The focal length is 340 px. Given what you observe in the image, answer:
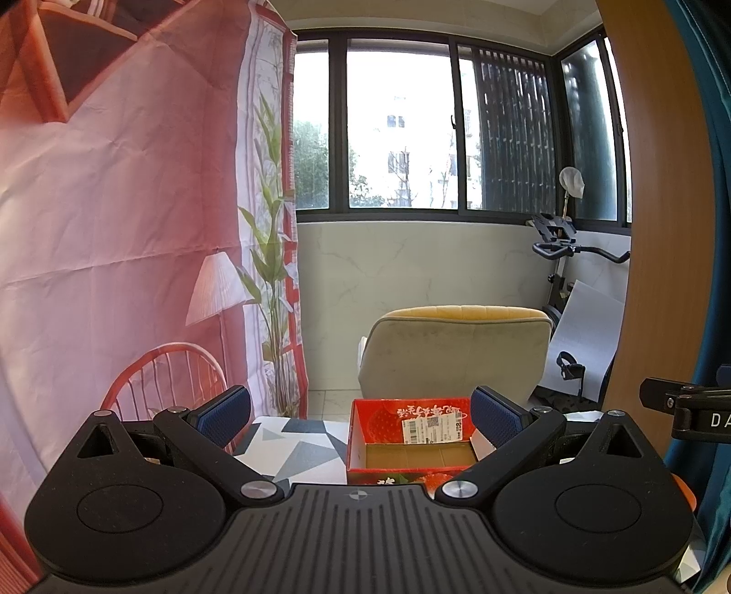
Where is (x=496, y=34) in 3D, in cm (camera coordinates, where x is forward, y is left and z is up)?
(155.9, -89.2, 179.1)

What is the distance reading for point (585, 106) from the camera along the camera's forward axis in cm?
152.5

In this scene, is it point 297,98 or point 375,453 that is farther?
point 297,98

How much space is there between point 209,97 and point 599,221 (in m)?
1.978

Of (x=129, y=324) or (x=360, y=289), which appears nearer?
(x=129, y=324)

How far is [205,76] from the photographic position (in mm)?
500

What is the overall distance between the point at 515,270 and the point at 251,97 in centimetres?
172.4

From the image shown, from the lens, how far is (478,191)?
6.395 ft

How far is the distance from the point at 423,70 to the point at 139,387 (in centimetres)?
222.8

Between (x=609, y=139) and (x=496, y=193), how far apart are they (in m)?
0.844

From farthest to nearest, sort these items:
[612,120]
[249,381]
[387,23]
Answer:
[387,23] > [612,120] > [249,381]

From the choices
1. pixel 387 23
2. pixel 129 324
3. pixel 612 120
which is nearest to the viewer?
pixel 129 324

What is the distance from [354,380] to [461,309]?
1.493 meters

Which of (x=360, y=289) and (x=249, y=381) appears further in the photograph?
(x=360, y=289)

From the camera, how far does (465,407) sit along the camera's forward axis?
677mm

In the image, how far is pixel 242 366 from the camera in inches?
30.22

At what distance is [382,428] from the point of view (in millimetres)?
694

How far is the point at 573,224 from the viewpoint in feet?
6.050

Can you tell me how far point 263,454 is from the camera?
680 millimetres

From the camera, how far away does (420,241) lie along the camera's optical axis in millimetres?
1867

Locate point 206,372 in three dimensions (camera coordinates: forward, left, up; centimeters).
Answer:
(60.6, 29.7, -12.3)

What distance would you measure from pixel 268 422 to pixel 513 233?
67.89 inches

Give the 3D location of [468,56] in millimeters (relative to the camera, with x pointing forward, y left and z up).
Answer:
(1736, -724, 1686)
